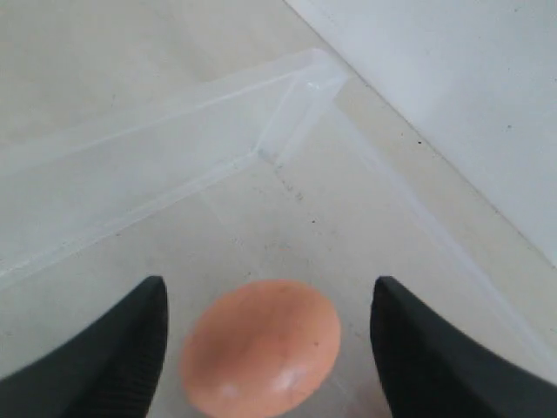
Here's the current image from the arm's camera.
[request] Quick one: lateral offset from the jaws to the brown egg at (262, 344), in cm?
[reply] 0.4 centimeters to the left.
[request] What is the depth gap between the gripper fingertips and the brown egg at (262, 344), along the approach direction only, in cm?
[reply] About 1.2 centimeters.
[request] wrist view, fingers at the brown egg at (262, 344), up or down?
[reply] Down.
